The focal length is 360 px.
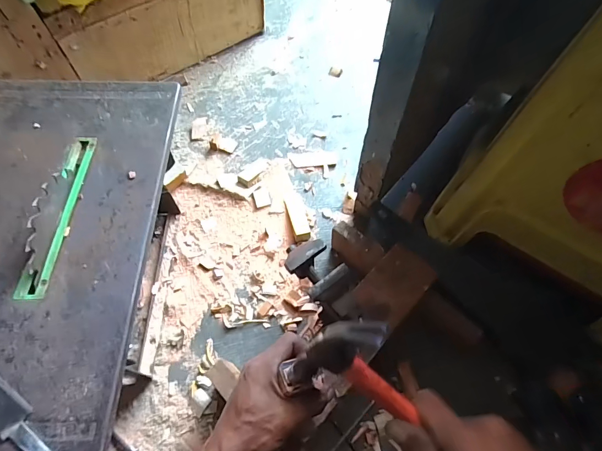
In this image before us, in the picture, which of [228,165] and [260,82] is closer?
[228,165]

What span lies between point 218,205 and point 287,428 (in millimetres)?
470

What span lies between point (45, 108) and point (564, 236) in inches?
29.33

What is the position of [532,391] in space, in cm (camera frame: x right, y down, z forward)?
(34.3, 24.7, 52.7)

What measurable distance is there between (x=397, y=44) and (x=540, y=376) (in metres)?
0.508

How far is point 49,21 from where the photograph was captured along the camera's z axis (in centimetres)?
66.4

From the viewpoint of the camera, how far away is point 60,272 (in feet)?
1.314

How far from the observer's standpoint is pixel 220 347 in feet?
1.943

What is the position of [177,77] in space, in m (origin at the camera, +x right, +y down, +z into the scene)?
(-0.310, -0.371, 0.888)

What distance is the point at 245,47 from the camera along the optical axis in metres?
0.938

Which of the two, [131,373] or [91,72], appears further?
[91,72]

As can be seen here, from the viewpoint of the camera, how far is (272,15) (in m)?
0.997

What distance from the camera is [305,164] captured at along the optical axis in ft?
2.488

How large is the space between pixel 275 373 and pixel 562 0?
767 millimetres

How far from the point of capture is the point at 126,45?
2.567 feet

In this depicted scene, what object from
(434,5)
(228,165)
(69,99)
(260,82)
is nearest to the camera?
(434,5)

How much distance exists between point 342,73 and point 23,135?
2.209 feet

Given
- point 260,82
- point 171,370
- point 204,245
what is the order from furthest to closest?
point 260,82
point 204,245
point 171,370

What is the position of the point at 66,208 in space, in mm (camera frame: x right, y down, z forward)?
(-289, -21, 438)

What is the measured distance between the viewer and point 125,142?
0.490 m

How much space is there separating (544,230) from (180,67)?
2.782 ft

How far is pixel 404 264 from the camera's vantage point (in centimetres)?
54.3

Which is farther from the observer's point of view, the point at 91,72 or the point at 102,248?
the point at 91,72
